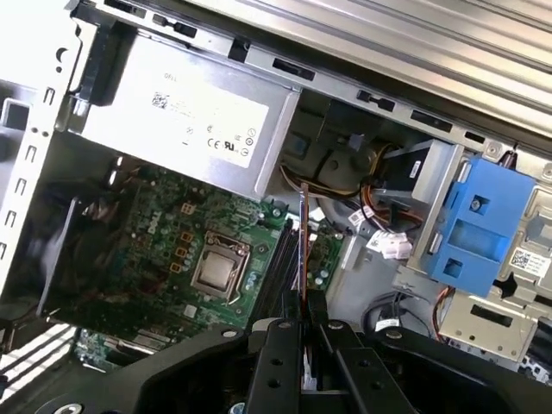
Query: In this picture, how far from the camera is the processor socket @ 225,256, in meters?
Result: Somewhere near 0.372 meters.
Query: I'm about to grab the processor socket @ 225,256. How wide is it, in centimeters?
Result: Probably around 4.9 centimeters.
